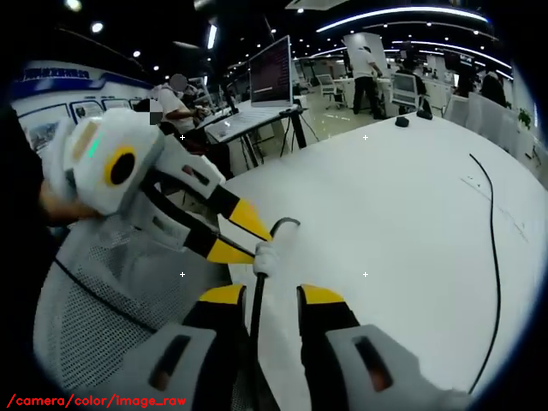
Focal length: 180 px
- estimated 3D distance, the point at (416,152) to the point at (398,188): 0.212 m
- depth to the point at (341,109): 3.911 m
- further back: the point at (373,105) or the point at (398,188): the point at (373,105)
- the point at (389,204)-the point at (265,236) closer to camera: the point at (265,236)
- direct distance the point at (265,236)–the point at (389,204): 0.271 m
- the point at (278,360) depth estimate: 0.162 m
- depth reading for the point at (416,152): 0.394 m
